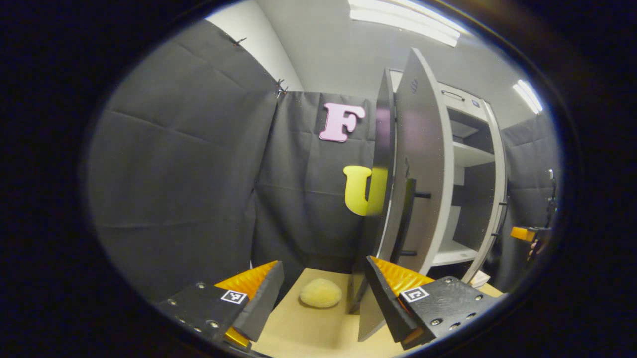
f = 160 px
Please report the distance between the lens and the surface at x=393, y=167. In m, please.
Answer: 0.468
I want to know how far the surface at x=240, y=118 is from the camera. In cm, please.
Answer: 77.4
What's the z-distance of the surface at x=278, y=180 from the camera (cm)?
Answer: 100.8
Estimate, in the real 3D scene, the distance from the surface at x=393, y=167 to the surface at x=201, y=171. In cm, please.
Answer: 77.8
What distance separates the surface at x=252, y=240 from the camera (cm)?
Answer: 96.8
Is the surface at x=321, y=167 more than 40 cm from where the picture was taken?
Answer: yes
